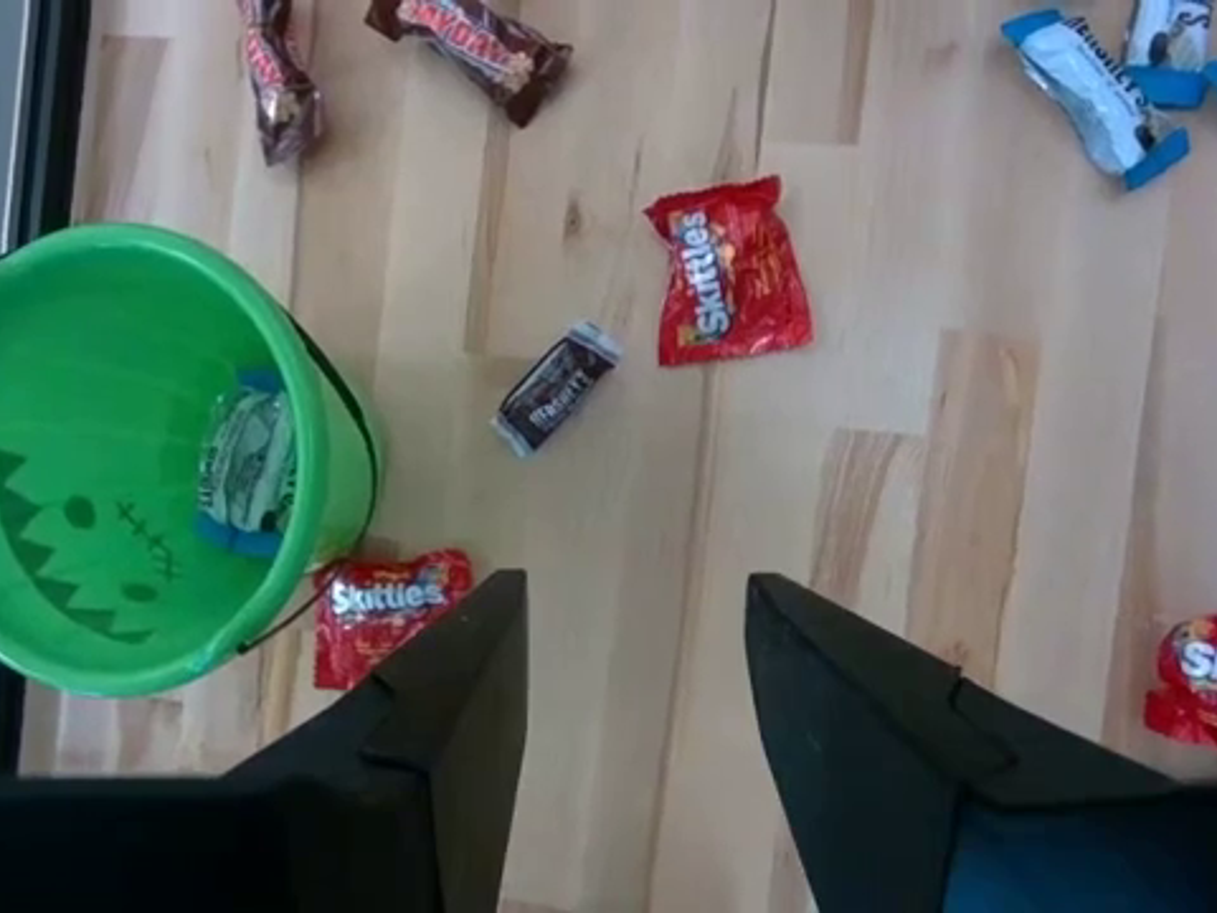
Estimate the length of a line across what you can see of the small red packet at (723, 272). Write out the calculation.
Physical size ≈ 7.6 cm
Endpoints: (708, 188), (738, 355)
Size in the image = sqrt((738 - 708)^2 + (355 - 188)^2) = 170 px
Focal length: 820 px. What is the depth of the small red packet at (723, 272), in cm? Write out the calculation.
Depth = focal length * physical size / size in the image = 820 * 7.6 / 170 = 36.7 cm
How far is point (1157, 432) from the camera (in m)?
0.350
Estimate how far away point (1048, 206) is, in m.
0.356
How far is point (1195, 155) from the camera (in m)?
0.346
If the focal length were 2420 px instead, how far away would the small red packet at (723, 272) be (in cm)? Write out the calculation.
Depth = focal length * physical size / size in the image = 2420 * 7.6 / 170 = 108.2 cm
